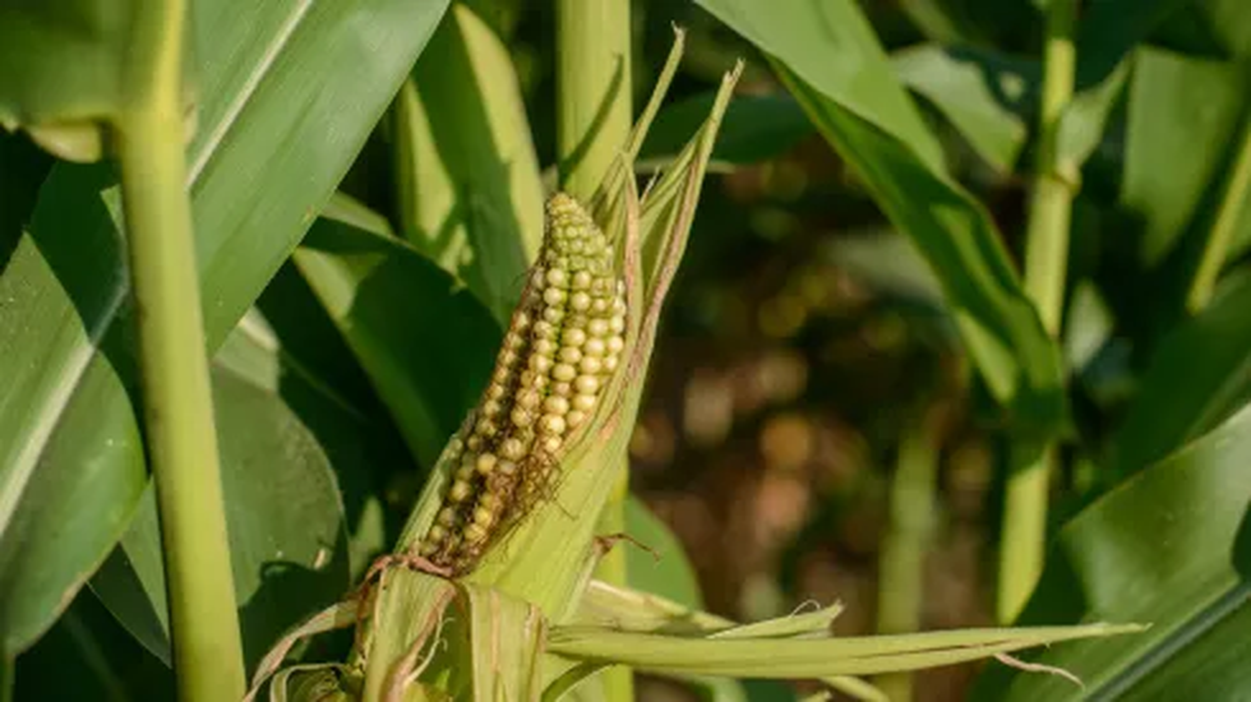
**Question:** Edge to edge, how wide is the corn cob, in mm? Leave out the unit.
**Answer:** 39

